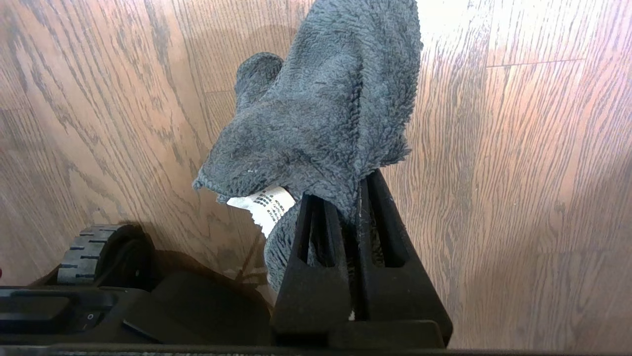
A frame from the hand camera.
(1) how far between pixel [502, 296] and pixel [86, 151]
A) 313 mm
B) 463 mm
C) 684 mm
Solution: C)
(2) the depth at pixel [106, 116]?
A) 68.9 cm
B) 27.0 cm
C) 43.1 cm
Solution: C)
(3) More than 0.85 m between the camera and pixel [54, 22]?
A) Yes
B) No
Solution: B)
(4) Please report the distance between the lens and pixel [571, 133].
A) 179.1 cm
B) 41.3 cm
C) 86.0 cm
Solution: B)
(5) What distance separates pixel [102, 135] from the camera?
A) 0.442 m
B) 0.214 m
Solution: A)
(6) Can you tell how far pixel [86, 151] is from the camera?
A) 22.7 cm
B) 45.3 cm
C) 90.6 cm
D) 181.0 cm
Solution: B)
